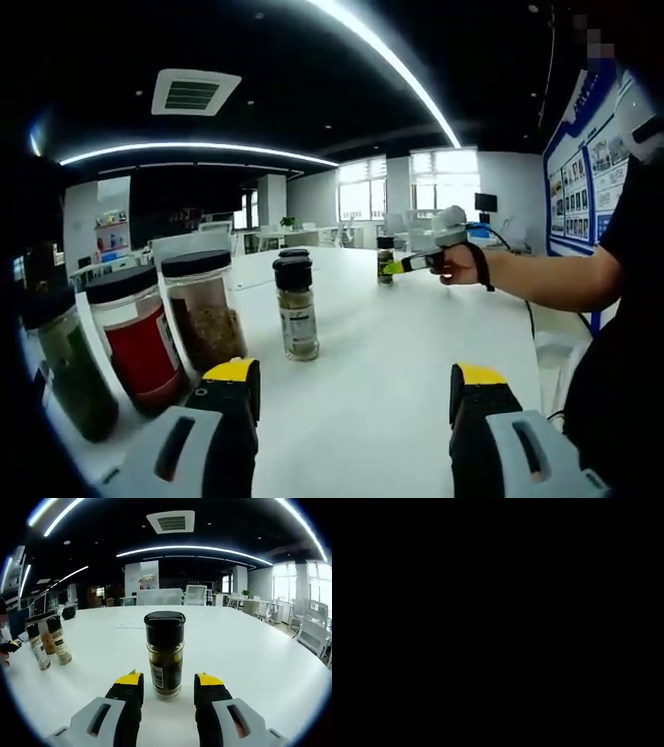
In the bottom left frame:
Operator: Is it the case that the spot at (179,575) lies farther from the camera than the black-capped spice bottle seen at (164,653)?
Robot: yes
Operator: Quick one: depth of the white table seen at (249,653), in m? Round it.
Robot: 0.21 m
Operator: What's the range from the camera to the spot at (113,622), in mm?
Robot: 483 mm
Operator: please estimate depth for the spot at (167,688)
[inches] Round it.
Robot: 4 in
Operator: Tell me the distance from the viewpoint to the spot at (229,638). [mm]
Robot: 294 mm
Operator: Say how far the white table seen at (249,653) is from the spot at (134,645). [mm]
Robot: 293 mm
